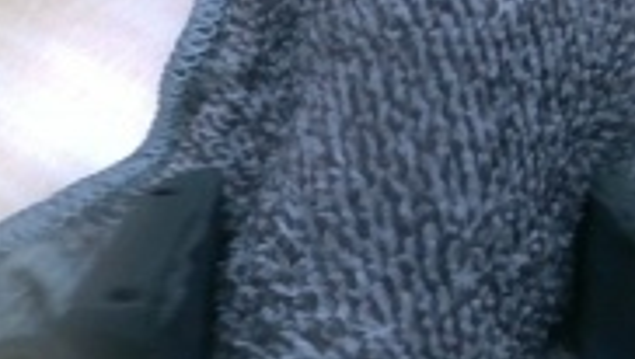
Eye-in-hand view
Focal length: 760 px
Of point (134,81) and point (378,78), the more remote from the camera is point (134,81).
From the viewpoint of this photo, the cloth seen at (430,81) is 9.0 cm away.
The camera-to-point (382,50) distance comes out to 9.2 cm.
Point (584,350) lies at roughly 8.7 cm from the camera.
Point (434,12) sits 9.2 cm from the camera.
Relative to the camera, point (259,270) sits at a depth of 8.6 cm.
